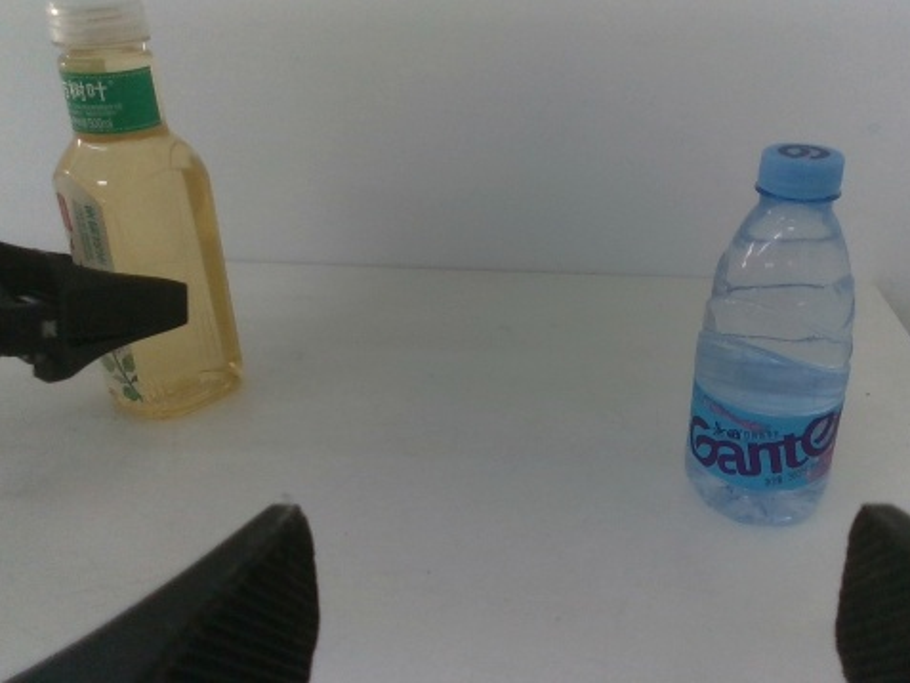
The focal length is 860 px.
[request] right of the claw: the bottle @ x=773, y=348?
[reply] yes
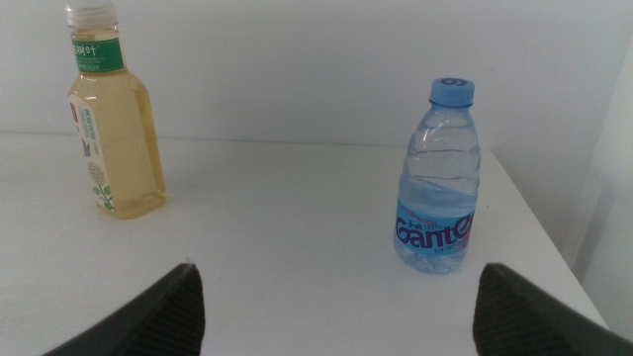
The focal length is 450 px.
[request] right of the claw: the bottle @ x=438, y=187?
[reply] yes
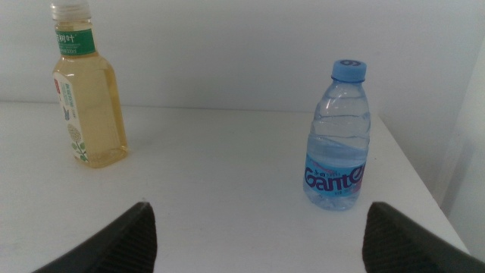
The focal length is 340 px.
[request] right of the claw: the bottle @ x=337, y=145?
[reply] yes
